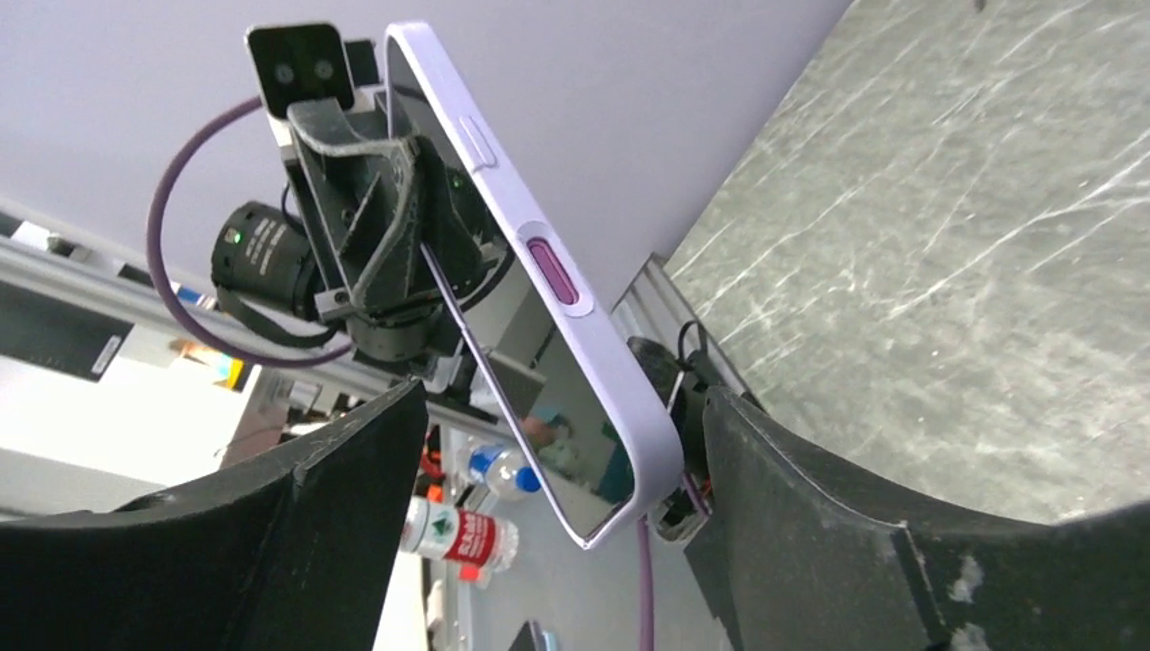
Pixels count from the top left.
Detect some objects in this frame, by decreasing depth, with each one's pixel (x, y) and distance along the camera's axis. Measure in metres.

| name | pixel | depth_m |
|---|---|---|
| clear plastic water bottle | [505, 471] | 0.745 |
| clear plastic water bottle | [433, 530] | 0.688 |

